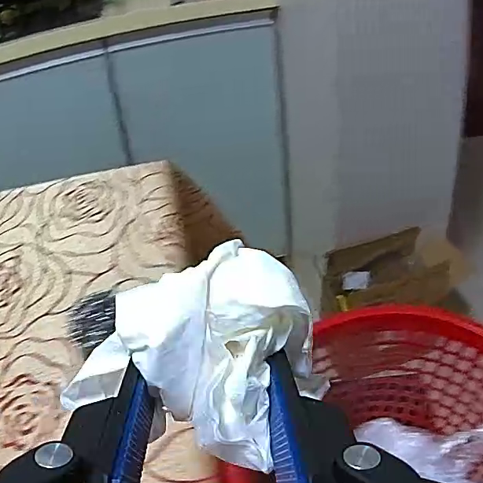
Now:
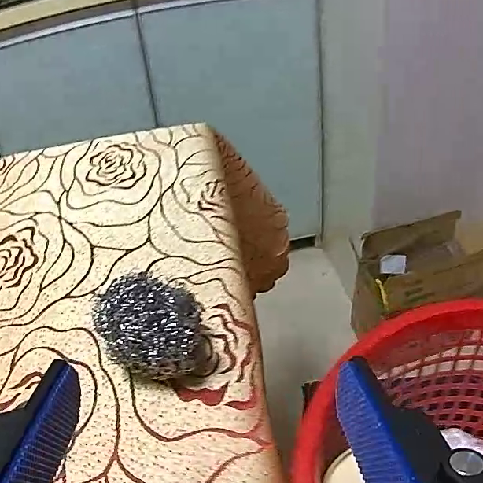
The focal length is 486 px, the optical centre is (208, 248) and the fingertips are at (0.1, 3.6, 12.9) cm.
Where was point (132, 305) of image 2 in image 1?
[98, 317]
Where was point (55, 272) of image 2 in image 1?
[37, 294]
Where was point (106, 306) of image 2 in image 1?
[77, 319]
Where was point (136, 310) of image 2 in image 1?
[101, 321]
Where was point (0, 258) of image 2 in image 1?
out of view
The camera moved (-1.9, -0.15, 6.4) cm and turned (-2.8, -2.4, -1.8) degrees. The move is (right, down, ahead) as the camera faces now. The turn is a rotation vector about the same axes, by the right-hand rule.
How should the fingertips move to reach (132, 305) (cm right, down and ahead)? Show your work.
Match in image 1: (98, 317)
Lens distortion: too large to triangulate
Estimated depth ≈ 22.0 cm
Right of the camera = (x − centre x) × depth ÷ focal length = (132 − 208) × 22.0 ÷ 486 = -3.4 cm
Down from the camera = (y − centre y) × depth ÷ focal length = (305 − 248) × 22.0 ÷ 486 = 2.6 cm
From the fingertips = (right, down, depth) − fingertips = (-3.4, 2.6, 22.0) − (0.1, 3.6, 12.9) = (-3.5, -1.0, 9.1) cm
Would the fingertips close on that exact spot? no
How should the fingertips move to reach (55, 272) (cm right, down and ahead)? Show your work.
Match in image 1: (37, 294)
Lens distortion: small
Without the rotation = (37, 294) rotated by (2.8, 2.4, 1.8) degrees = (59, 265)
Shift in y = 265 − 272 = -7 px, too small to triangulate
Estimated depth ≈ 31.2 cm
Right of the camera ≈ -10.2 cm
Down from the camera ≈ 1.6 cm
From the fingertips = (right, down, depth) − fingertips = (-10.2, 1.6, 31.2) − (0.1, 3.6, 12.9) = (-10.3, -2.0, 18.3) cm
Would the fingertips close on that exact spot? no
